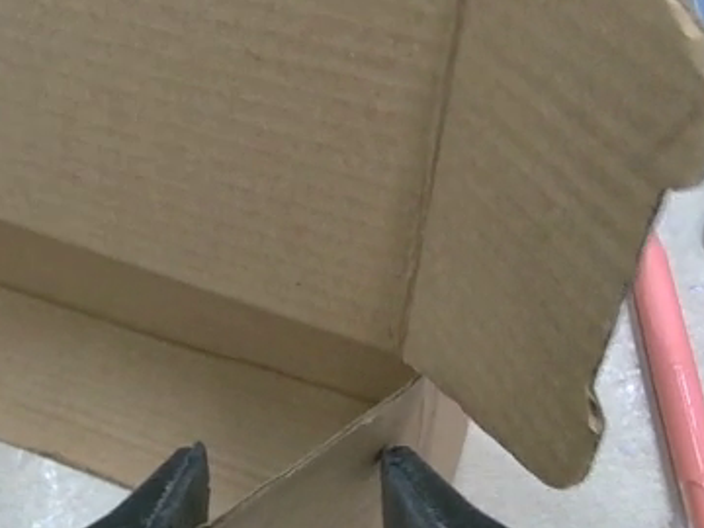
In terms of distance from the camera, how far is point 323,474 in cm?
13.8

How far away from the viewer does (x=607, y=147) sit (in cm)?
9.3

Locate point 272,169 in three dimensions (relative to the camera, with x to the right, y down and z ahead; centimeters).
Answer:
(-1.3, -1.5, 13.6)

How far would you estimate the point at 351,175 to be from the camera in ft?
0.428

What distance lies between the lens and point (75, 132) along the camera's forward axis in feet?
0.483

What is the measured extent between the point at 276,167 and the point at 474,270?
37 mm

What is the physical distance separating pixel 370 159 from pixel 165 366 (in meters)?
0.152

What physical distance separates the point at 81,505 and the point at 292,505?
0.427 ft

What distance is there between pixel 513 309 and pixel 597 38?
3.8 cm

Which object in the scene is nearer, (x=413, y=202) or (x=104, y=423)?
(x=413, y=202)

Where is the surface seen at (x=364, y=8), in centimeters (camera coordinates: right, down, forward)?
(0.2, -3.5, 11.6)

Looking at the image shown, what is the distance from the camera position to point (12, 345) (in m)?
0.268

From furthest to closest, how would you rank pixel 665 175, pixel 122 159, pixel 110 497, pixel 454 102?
pixel 110 497 > pixel 122 159 > pixel 454 102 > pixel 665 175

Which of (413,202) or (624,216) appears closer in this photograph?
(624,216)

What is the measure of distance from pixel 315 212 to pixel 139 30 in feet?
0.131

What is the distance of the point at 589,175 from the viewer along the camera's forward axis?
9.6 centimetres

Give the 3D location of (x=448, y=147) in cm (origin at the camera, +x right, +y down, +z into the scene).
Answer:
(1.3, -1.6, 11.8)

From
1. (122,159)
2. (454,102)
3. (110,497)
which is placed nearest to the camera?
(454,102)

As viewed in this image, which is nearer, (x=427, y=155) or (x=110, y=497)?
(x=427, y=155)

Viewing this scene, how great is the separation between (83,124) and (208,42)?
31 millimetres

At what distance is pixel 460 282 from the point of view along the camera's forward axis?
124mm

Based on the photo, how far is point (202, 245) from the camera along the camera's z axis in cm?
14.8

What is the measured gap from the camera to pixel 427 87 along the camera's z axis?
11.8 centimetres
